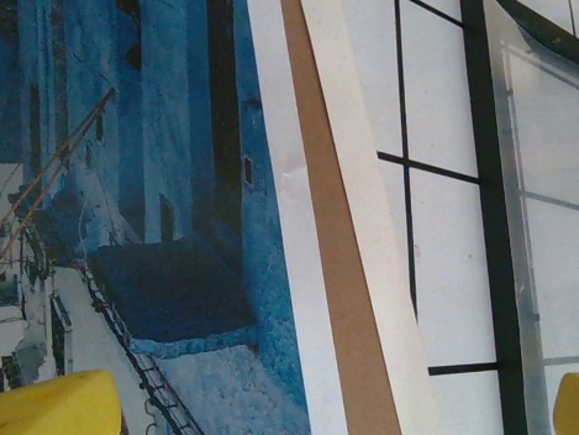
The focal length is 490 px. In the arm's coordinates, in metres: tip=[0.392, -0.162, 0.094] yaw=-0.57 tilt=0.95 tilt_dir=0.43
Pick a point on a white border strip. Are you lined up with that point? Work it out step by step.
White border strip: at (289, 166)
Where the gripper would land if lowered vertically: (181, 382)
Gap right in the picture ≈ 0.036 m
Gap up in the picture ≈ 0.083 m
Picture right, in the arm's axes = (cos(yaw), sin(yaw)) = (cos(-0.57), sin(-0.57)) = (0.842, -0.540)
Picture up, in the arm's axes = (-sin(yaw), cos(yaw)) = (0.540, 0.842)
Move = gap right × picture right + gap up × picture up = 0.036 × (0.842, -0.540) + 0.083 × (0.540, 0.842) = (0.075, 0.050) m
New position = tip + move = (0.392, -0.162) + (0.075, 0.050) = (0.467, -0.112) m
Distance to move = √(0.075² + 0.050²) = 0.090 m
Lined up (within 0.02 m)? 0.090 ≥ 0.02, so no
